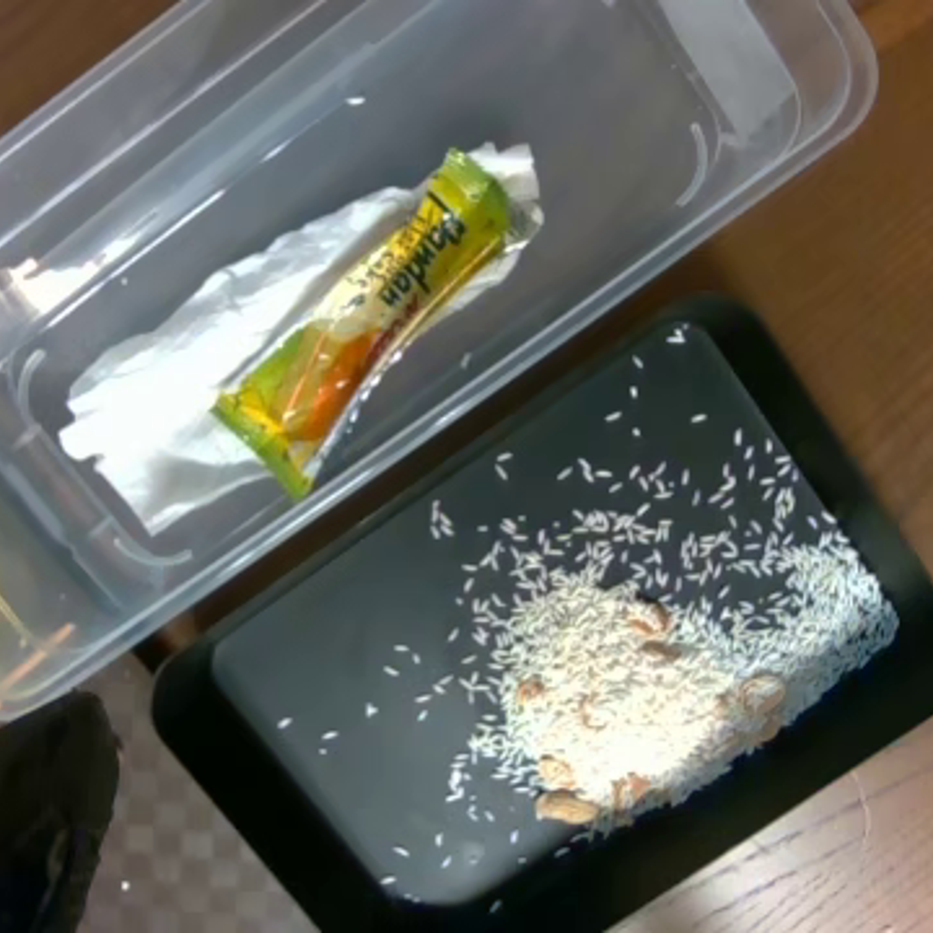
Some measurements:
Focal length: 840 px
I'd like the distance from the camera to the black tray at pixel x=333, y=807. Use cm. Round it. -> Looks like 36 centimetres.
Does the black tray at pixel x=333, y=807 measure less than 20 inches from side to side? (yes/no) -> yes
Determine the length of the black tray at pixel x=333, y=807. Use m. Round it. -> That's around 0.30 metres.
